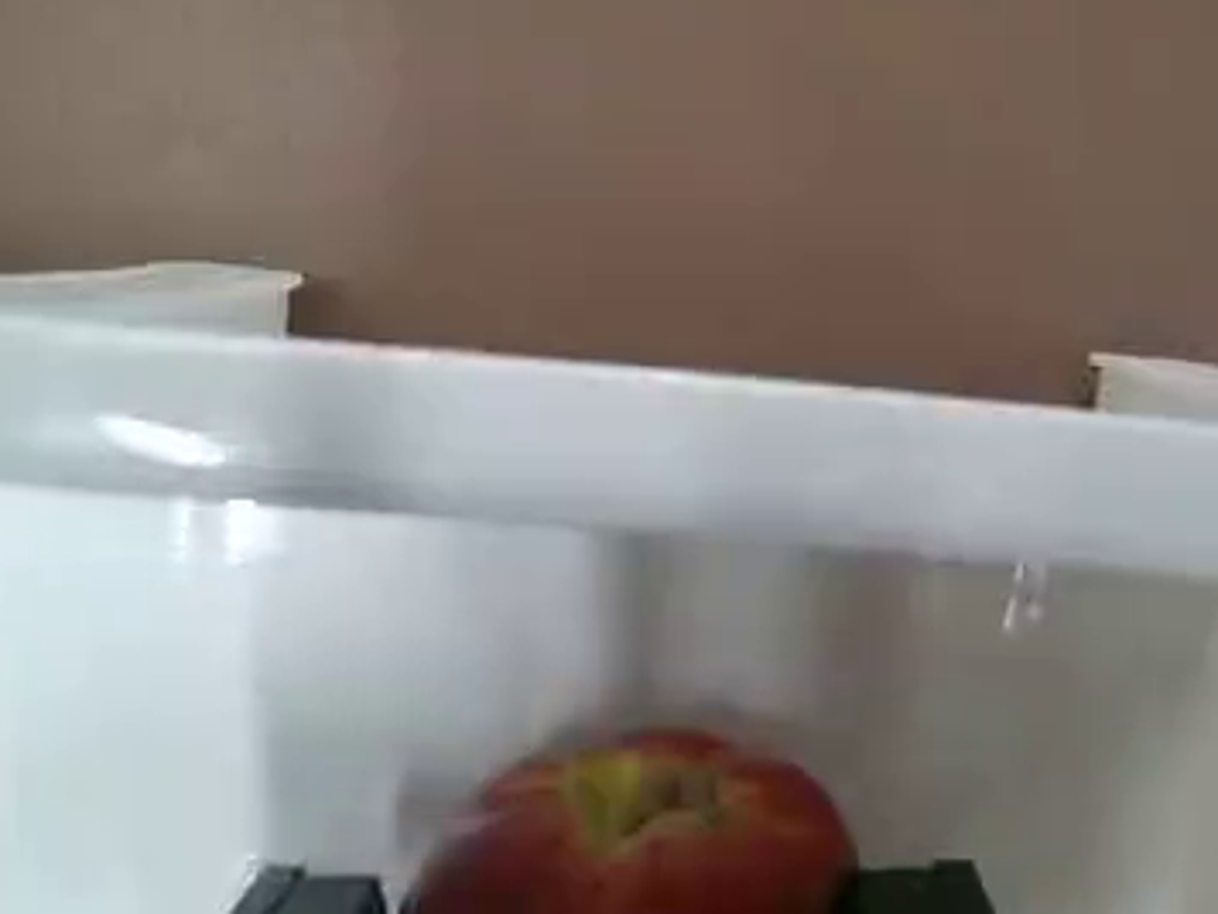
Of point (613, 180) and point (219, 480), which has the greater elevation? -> It's point (219, 480).
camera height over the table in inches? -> It's 7.8 inches up.
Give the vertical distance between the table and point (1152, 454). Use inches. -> It's 4.3 inches up.
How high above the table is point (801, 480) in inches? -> It's 4.3 inches up.
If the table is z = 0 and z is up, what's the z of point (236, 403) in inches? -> It's 4.3 inches up.
